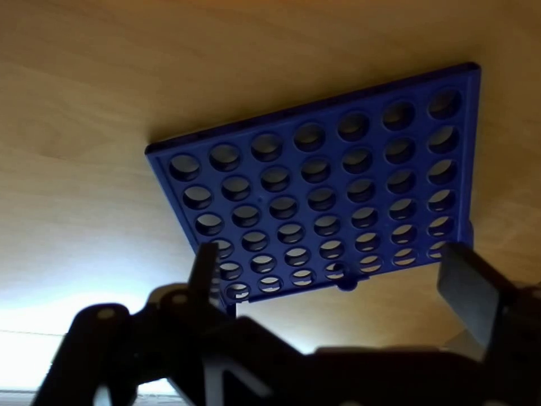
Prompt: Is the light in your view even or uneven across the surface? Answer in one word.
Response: Uneven

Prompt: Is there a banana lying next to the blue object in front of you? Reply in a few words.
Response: No, there's no banana.

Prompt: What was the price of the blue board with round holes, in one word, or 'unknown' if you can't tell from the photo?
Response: Unknown

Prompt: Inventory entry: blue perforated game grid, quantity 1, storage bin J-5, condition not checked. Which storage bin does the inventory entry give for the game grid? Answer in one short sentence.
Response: The game grid is listed in storage bin J-5.

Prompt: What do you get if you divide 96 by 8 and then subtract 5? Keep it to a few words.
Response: You get 7.

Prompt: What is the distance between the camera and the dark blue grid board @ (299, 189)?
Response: roughly 35.8 cm

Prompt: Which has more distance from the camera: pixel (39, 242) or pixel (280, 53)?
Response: pixel (39, 242)

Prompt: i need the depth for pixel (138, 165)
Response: roughly 35.5 cm

